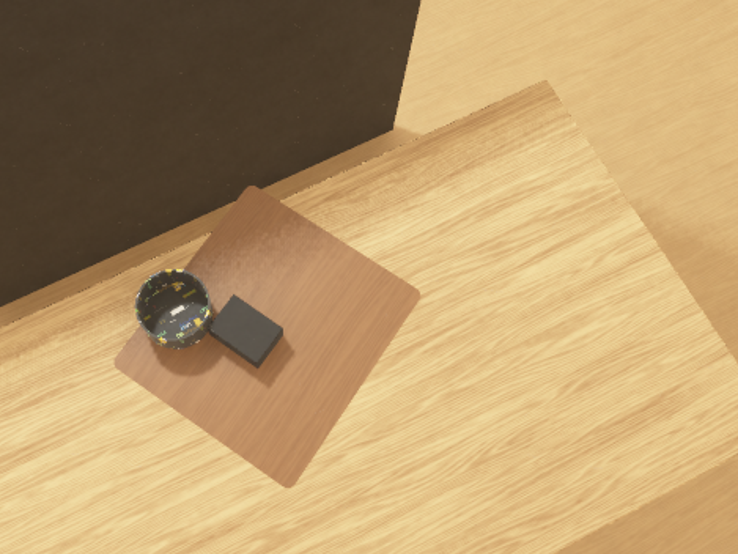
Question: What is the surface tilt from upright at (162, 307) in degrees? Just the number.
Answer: 90

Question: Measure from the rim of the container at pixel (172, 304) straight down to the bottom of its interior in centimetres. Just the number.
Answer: 4.8

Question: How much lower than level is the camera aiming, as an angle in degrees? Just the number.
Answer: 71

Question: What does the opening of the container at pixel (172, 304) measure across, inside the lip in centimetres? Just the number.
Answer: 9.4

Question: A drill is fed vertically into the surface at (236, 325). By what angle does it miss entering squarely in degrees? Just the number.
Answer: 0

